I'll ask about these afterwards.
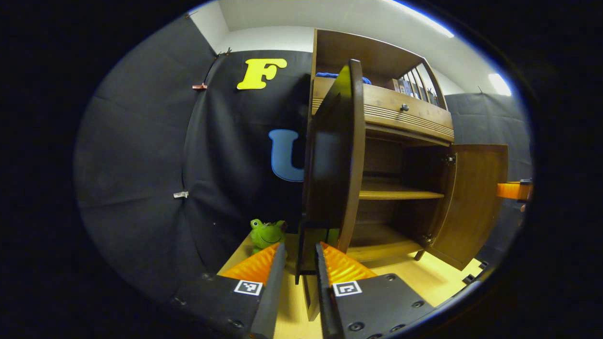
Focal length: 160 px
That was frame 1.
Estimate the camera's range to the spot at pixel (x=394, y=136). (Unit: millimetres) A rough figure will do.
~476 mm.
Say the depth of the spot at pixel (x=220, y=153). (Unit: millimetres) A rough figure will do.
~769 mm.
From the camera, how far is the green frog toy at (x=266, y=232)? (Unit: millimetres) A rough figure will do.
~499 mm.
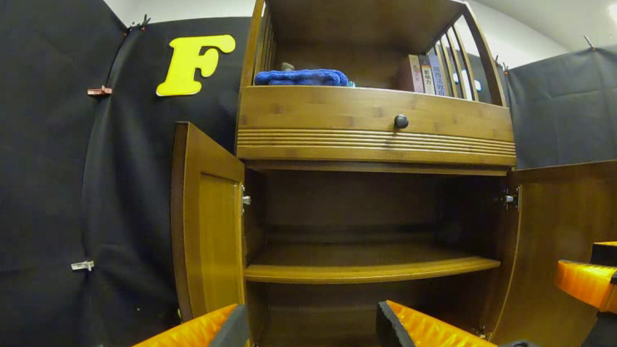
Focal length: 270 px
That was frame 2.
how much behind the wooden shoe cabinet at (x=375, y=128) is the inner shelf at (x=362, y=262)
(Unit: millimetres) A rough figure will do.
~95 mm.
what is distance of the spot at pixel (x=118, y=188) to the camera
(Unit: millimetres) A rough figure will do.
~782 mm.
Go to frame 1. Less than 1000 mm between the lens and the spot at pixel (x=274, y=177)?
Yes.
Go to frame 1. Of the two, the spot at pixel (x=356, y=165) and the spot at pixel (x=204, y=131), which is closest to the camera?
The spot at pixel (x=356, y=165).
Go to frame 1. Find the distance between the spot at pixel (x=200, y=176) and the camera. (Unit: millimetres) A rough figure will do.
~733 mm.
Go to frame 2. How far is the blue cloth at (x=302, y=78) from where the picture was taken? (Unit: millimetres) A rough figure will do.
~499 mm.
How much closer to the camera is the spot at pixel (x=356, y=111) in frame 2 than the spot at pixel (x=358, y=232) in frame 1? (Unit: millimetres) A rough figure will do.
253 mm.
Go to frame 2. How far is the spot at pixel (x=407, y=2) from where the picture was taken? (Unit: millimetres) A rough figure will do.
~563 mm.
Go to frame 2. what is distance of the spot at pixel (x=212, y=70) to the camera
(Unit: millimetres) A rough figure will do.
~904 mm.
